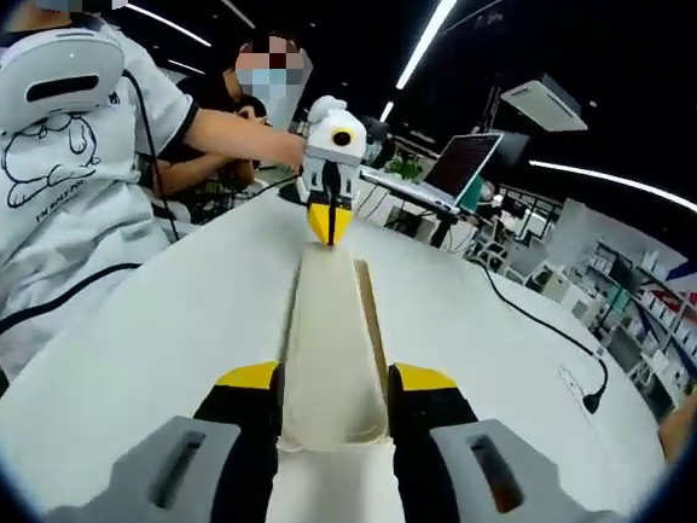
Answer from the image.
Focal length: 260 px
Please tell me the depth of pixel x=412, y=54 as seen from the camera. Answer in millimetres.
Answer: ~2507 millimetres
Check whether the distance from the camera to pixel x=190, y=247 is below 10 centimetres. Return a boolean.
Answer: false
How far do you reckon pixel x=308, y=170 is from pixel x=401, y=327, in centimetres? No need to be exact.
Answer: ~23 centimetres
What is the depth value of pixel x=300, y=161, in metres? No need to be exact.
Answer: ~0.38 metres
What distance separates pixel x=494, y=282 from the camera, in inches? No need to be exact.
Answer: ~24 inches
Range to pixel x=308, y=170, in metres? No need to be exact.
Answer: ~0.32 metres
